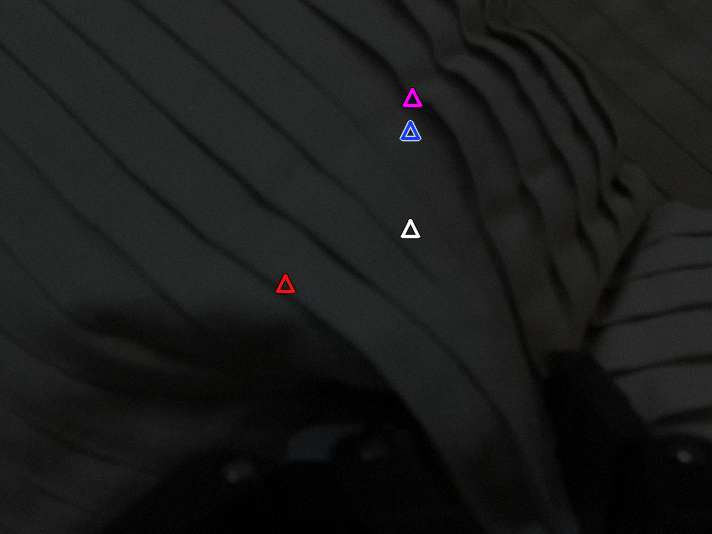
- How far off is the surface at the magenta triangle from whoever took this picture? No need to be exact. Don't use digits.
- fifteen centimetres
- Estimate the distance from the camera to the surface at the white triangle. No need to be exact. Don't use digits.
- fourteen centimetres
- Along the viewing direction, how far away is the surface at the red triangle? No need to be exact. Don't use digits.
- fourteen centimetres
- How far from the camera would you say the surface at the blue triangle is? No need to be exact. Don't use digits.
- fifteen centimetres
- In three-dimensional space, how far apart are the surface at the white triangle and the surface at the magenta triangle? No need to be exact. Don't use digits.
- two centimetres
